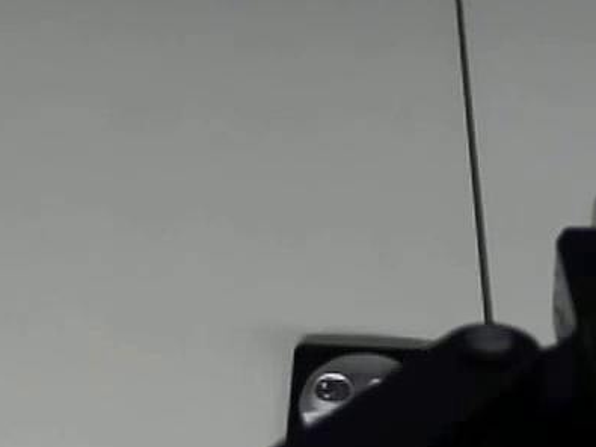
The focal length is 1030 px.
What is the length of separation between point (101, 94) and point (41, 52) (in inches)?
2.87

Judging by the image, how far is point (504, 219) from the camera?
742mm

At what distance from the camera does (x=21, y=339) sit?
2.118 ft

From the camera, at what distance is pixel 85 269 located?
686 mm

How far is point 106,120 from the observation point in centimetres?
79.1

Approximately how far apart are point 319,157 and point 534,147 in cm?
17.2

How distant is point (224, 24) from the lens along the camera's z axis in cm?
88.9

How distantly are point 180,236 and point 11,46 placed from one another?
0.25 metres

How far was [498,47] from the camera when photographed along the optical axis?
89.6 cm

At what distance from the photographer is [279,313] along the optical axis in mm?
668

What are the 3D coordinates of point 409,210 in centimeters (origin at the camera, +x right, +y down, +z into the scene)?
(8.1, -0.9, 73.8)

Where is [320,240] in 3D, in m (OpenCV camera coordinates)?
(0.017, 0.011, 0.714)

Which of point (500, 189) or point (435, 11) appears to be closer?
point (500, 189)

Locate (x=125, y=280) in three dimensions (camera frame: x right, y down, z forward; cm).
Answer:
(-10.6, 3.5, 68.1)

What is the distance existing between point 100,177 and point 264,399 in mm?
217

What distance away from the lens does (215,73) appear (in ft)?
2.75

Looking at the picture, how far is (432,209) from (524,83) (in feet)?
0.61

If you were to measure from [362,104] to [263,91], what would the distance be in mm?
80

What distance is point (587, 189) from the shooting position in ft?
2.50
